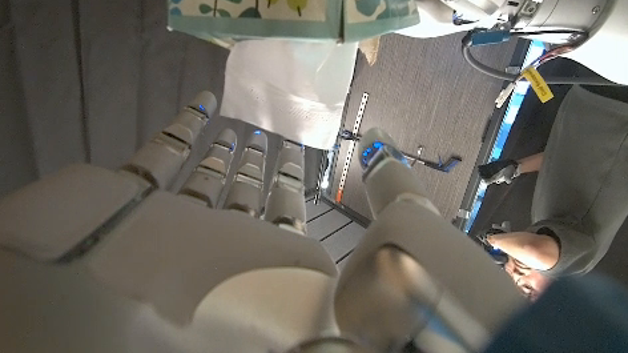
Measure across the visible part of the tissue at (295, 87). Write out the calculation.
Actual size ≈ 5.9 cm
Endpoints: (225, 75), (347, 97)
Size in the image = √((347 - 225)² + (97 - 75)²) = 124 px
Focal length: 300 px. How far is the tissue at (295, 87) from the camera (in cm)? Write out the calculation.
Distance = focal length · actual size / size in the image = 300 · 5.9 / 124 = 14.3 cm
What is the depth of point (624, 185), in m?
1.11
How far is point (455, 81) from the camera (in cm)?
178.2
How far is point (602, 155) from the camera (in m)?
1.16
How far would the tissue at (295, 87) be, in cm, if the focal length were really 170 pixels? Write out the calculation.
Distance = focal length · actual size / size in the image = 170 · 5.9 / 124 = 8.1 cm
